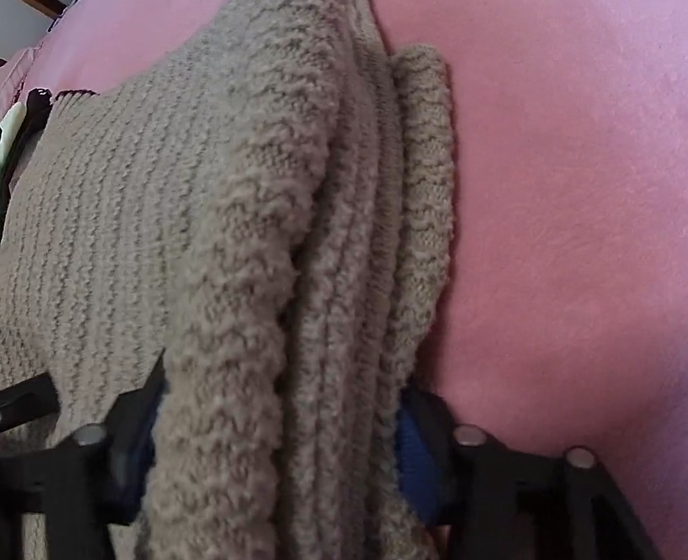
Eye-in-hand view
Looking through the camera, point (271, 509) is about 6.5 cm away.
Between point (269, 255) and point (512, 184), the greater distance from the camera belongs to point (512, 184).
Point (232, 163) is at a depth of 8.0 cm.
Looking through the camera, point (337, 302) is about 8.3 cm away.
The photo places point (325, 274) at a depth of 8.3 cm.
